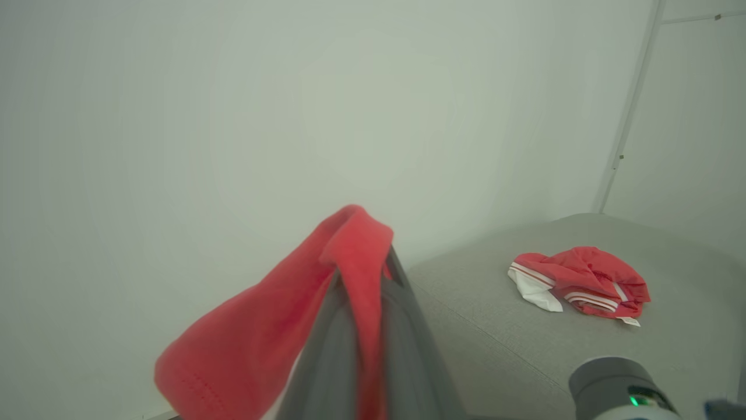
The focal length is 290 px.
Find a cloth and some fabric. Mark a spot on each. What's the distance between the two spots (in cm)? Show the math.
Cloth: at (581, 276), depth ≈ 48.5 cm
Fabric: at (514, 349), depth ≈ 45.4 cm
Difference in the image plane ≈ 17.3 cm
Depth difference = 48.5 − 45.4 = 3.1 cm
Total distance = √(difference in the image plane² + depth difference²) = √(17.3² + 3.1²) = 17.6 cm
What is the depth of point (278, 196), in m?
0.581
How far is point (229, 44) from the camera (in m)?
0.443
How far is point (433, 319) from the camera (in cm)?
56.6
